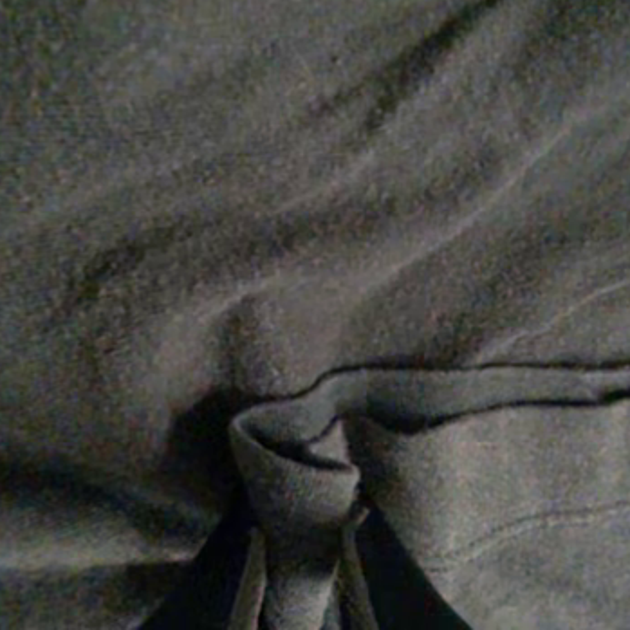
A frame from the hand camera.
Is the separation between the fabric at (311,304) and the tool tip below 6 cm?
yes
